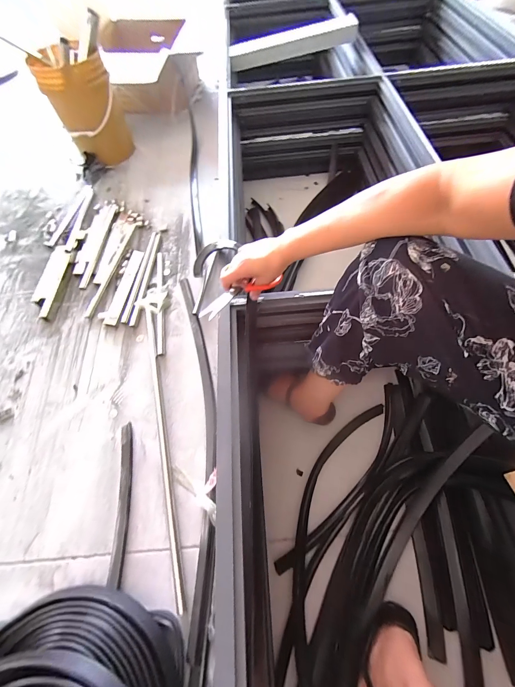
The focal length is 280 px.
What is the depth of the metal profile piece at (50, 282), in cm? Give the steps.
Edge pixels: (66, 250), (38, 317)
Actual span ≈ 26.4 cm
Span in pixels = √((66 − 38)² + (317 − 250)²) = 73 px
Depth = focal length × actual span / span in pixels = 280 × 26.4 / 73 = 101.3 cm
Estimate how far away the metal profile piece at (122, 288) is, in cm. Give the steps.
Edge pixels: (138, 251), (108, 326)
Actual span ≈ 29.2 cm
Span in pixels = √((138 − 108)² + (326 − 251)²) = 81 px
Depth = focal length × actual span / span in pixels = 280 × 29.2 / 81 = 100.9 cm
